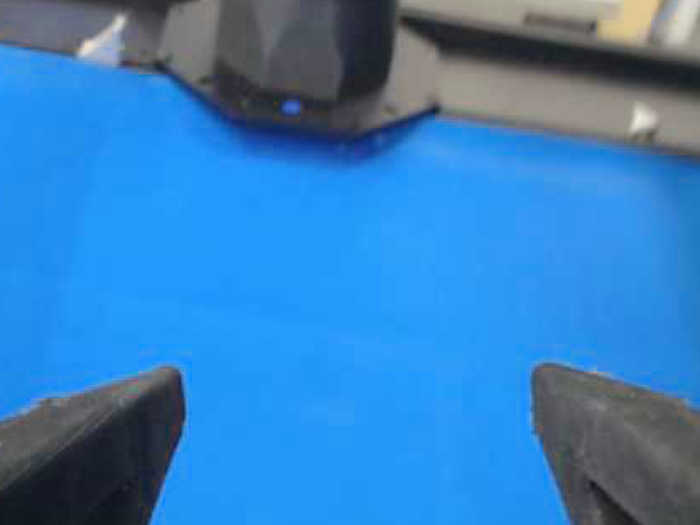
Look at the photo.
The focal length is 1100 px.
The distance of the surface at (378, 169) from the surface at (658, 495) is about 24.9 inches.
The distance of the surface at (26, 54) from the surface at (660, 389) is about 18.8 inches.
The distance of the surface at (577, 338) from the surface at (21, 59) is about 16.5 inches.
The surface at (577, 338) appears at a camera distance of 24.8 inches.
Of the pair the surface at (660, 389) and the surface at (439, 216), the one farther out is the surface at (439, 216).
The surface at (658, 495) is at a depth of 4.2 inches.
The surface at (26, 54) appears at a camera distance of 30.3 inches.
